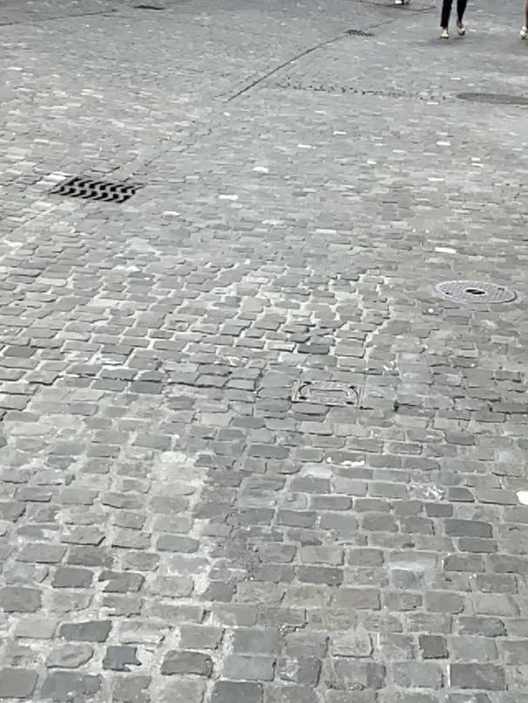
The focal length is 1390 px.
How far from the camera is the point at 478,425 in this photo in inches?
153

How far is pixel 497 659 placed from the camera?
105 inches

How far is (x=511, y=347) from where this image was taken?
459 cm

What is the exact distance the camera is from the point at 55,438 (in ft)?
12.0

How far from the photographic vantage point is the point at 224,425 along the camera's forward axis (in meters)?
3.81
